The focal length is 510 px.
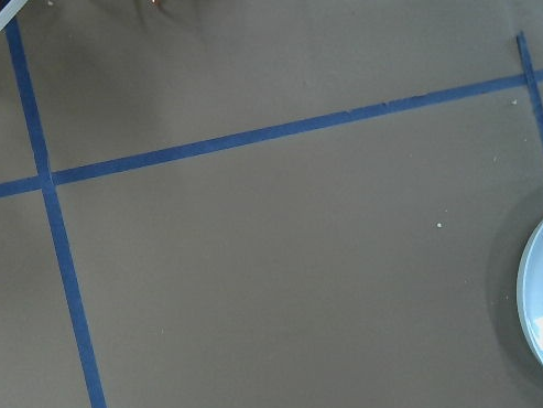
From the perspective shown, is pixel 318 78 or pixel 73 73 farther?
pixel 318 78

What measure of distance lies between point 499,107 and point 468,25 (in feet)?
0.242

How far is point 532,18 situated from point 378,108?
16.8 centimetres

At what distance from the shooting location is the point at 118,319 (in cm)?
36.3

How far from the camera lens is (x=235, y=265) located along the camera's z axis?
38.4 cm

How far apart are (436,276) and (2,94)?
35.7 cm

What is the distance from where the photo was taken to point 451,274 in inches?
16.45

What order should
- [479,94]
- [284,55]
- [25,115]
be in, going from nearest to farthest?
1. [25,115]
2. [284,55]
3. [479,94]

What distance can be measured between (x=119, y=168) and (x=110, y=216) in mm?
36

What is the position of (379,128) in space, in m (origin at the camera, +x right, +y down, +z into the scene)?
(0.087, -0.061, 0.419)

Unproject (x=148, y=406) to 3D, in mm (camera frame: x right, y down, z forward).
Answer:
(-89, 145, 361)

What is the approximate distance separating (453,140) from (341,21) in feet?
0.437

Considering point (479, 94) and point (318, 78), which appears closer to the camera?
point (318, 78)

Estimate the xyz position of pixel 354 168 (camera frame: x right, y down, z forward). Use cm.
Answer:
(6.5, -2.8, 41.1)

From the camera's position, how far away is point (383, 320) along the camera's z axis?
1.320 feet

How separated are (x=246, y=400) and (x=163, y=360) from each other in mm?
69

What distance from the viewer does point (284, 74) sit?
16.07 inches

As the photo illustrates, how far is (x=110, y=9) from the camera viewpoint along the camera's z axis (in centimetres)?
38.6

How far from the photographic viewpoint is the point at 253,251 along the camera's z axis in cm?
38.8

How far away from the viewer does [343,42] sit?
1.381 feet

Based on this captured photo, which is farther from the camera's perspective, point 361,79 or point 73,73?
point 361,79

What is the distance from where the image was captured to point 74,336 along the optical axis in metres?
0.356

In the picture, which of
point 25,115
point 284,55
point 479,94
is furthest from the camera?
point 479,94
